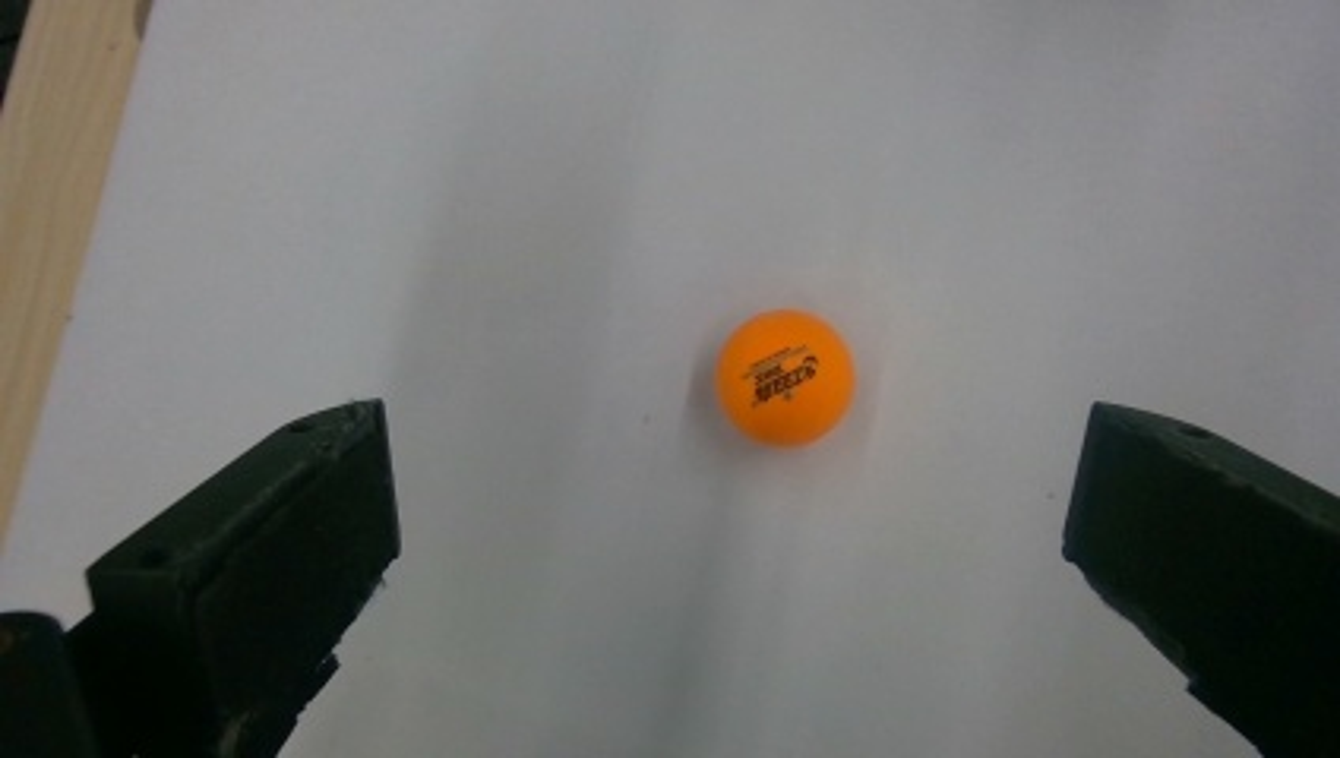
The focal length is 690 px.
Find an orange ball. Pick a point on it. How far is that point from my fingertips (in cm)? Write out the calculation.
Where the fingertips would meet: at (728, 424), depth ~ 11.4 cm
Orange ball: at (785, 364), depth ~ 18.4 cm
Ahead = object depth - fingertip depth = 18.4 - 11.4 = 7.0 cm
Right of the fingertips ~ 2.1 cm
Down from the fingertips ~ -1.1 cm
Straight-line distance = sqrt(ahead**2 + right**2 + down**2) = sqrt(7.0**2 + 2.1**2 + (-1.1)**2) = 7.4 cm
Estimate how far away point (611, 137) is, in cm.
24.4
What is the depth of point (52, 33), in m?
0.31
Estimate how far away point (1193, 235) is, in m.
0.21
